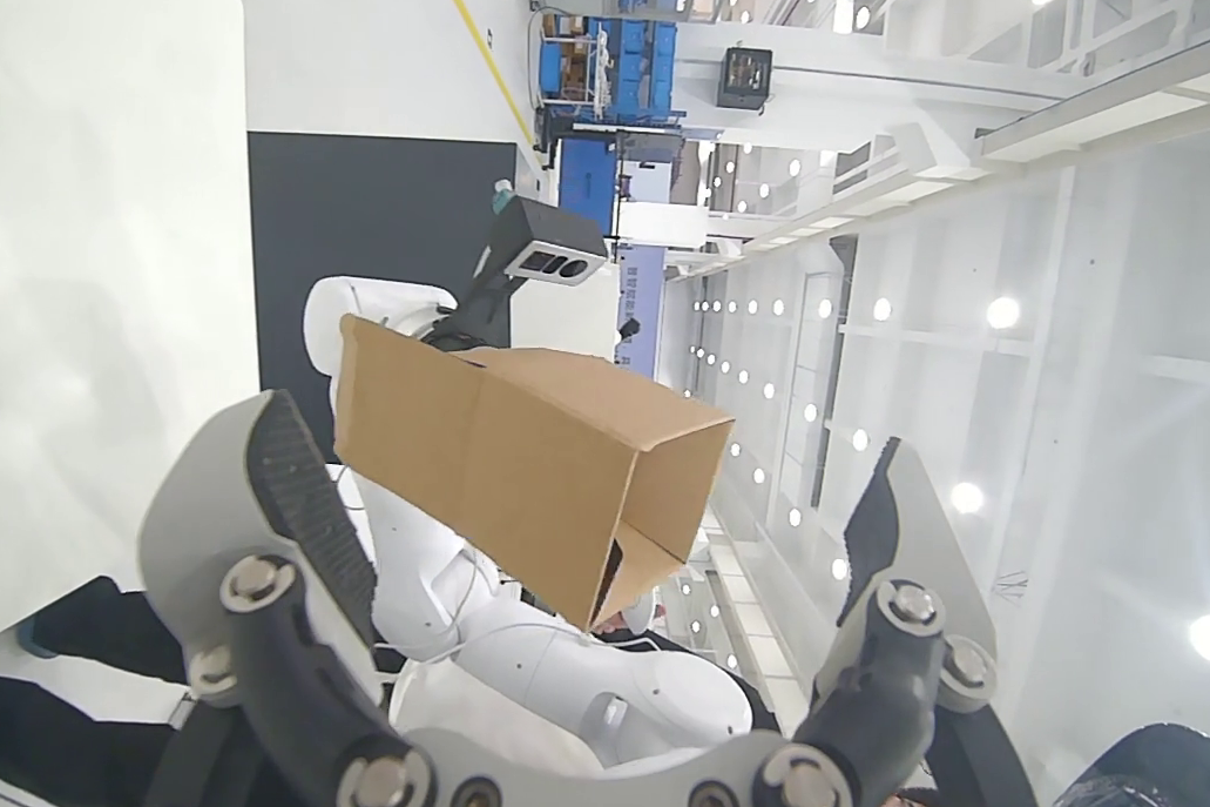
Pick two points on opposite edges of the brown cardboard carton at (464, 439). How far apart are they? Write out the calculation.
Real span ≈ 19.1 cm
Opposite edges: (338, 386), (693, 536)
Span in pixels = √((693 - 338)² + (536 - 386)²) = 385 px
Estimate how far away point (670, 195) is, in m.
7.428
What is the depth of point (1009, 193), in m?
4.942
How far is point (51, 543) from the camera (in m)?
0.435
